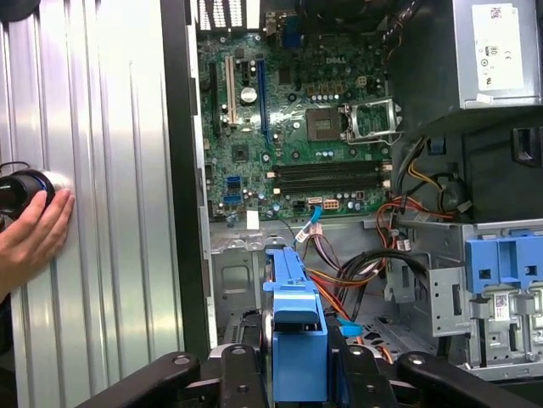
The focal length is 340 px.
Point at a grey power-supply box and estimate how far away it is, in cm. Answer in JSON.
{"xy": [464, 64], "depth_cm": 30.1}
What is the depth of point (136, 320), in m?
0.44
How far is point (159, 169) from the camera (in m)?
0.44
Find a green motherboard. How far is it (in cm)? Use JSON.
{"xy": [280, 159], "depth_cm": 43.2}
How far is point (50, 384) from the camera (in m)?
0.43
